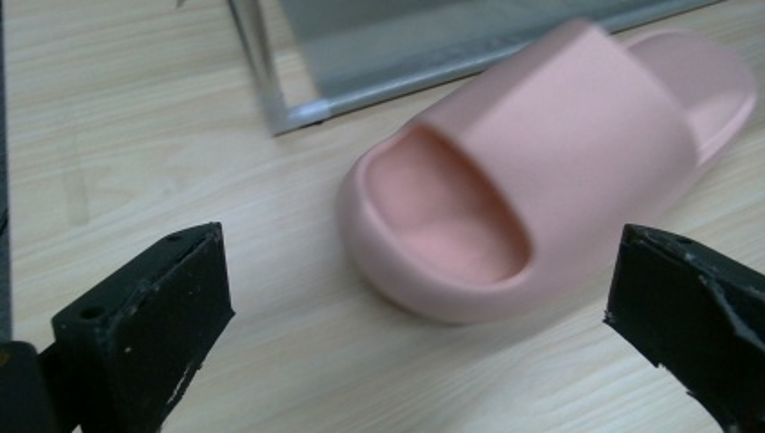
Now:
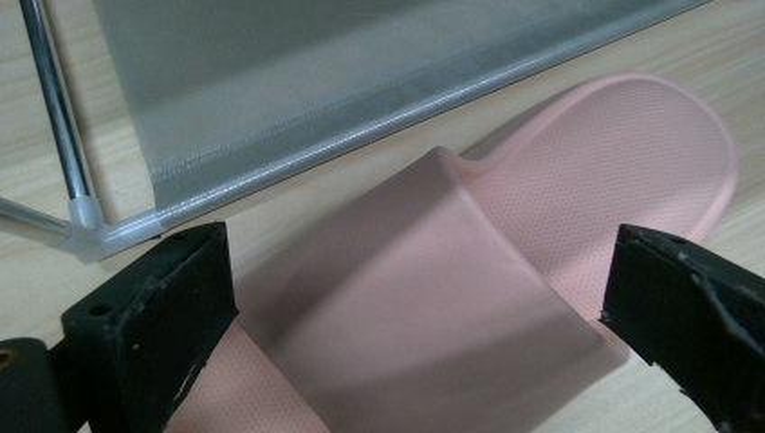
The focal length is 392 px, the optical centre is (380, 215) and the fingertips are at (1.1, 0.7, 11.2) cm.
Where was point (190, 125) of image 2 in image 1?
[344, 53]
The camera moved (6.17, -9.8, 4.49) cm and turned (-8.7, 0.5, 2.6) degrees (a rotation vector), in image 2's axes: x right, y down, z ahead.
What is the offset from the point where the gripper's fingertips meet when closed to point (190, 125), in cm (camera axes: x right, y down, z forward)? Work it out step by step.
In image 1: (344, 53)
Lens distortion: small
Without the rotation = (344, 53) rotated by (8.7, -0.5, -2.6) degrees = (328, -20)
Disparity in y = -20 - 125 = -145 px
Pixels from centre = -20 - 215 = -235 px
Depth = (focal length * move down - pixels from centre * move ahead) / disparity = (392 * (-9.8) - (-235) * 4.49) / (-145) = (-3841.6 - (-1055.15)) / (-145) = -2786.45 / (-145) = 19.2 cm
Right of the camera = (x - centre x) * depth / focal length = (190 - 380) * 19.2 / 392 = -9.3 cm
Down from the camera = (y - centre y) * depth / focal length = (125 - 215) * 19.2 / 392 = -4.4 cm
From the fingertips = (right, down, depth) - fingertips = (-9.3, -4.4, 19.2) - (1.1, 0.7, 11.2) = (-10.4, -5.1, 8.0) cm
Between the fingers? no
